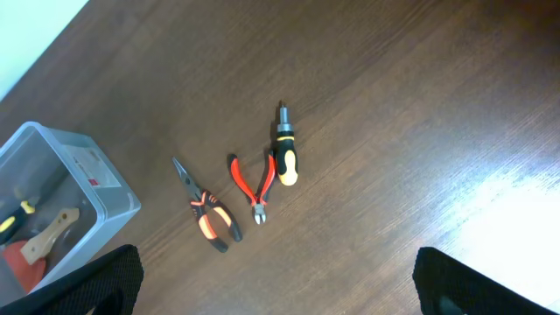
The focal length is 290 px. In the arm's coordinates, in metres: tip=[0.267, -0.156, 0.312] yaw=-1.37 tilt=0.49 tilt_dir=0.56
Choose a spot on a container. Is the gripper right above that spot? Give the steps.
Container: pixel (111, 200)
Where the gripper would land: (319, 188)
Offset right in the image ≈ -0.284 m
Offset up in the image ≈ -0.019 m
Image right, in the arm's axes = (cos(yaw), sin(yaw)) = (cos(-1.37), sin(-1.37)) = (0.199, -0.980)
Image up, in the arm's axes = (-sin(yaw), cos(yaw)) = (0.980, 0.199)
Move = offset right * image right + offset up * image up = -0.284 * (0.199, -0.980) + (-0.019) * (0.980, 0.199) = (-0.075, 0.275) m
New position = tip + move = (0.267, -0.156) + (-0.075, 0.275) = (0.192, 0.119) m
Distance to move = sqrt((-0.075)^2 + 0.275^2) = 0.285 m
Lined up (within 0.02 m)? 0.285 >= 0.02, so no
